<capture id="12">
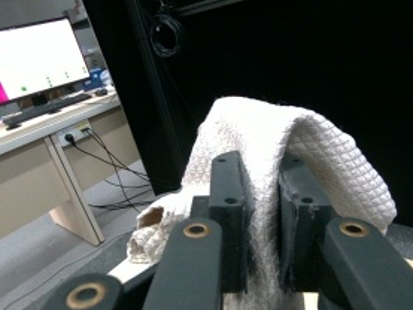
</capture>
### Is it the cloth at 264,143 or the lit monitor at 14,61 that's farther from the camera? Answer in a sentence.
The lit monitor, it's more distant.

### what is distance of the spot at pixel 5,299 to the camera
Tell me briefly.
5 feet, roughly.

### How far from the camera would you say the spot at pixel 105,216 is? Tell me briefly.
Maybe 7 feet.

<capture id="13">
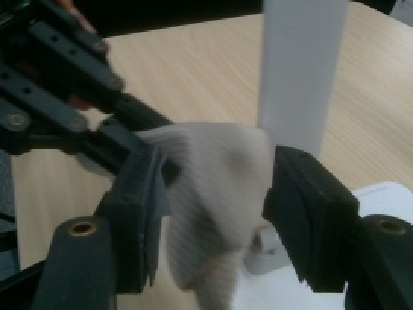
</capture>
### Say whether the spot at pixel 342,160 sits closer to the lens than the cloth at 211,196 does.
No

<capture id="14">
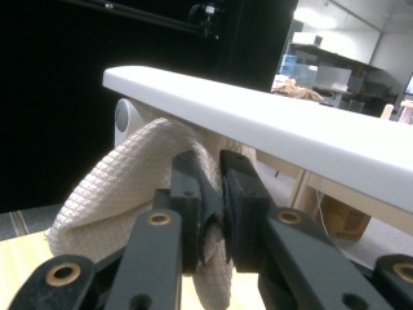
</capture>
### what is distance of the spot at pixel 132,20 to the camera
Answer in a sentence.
It's 4 feet away.

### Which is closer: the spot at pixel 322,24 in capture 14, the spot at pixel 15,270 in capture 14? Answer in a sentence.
The spot at pixel 15,270 in capture 14 is nearer the lens.

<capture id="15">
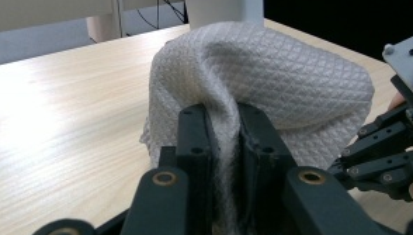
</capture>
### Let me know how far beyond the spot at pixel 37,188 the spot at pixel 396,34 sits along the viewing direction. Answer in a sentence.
Depth difference is 3 feet.

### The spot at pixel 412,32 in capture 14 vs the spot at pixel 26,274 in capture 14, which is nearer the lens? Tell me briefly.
Closer: the spot at pixel 26,274 in capture 14

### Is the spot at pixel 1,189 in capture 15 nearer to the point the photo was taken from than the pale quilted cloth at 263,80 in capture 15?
No

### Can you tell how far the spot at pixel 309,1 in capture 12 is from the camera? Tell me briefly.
About 3 feet from the camera.

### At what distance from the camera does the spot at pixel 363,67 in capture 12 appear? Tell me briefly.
3 feet or so.

